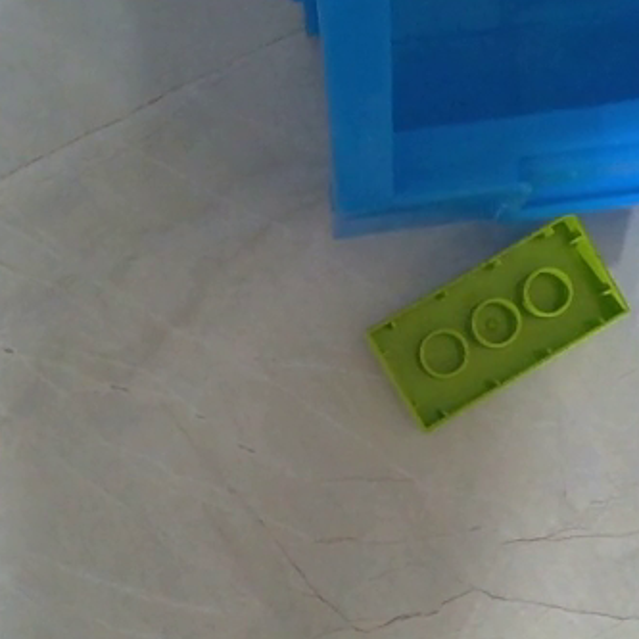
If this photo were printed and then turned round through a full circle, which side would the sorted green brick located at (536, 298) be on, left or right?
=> right
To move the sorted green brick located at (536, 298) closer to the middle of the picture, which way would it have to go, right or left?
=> left
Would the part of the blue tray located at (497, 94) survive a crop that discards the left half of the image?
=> yes
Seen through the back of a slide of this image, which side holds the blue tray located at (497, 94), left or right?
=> left
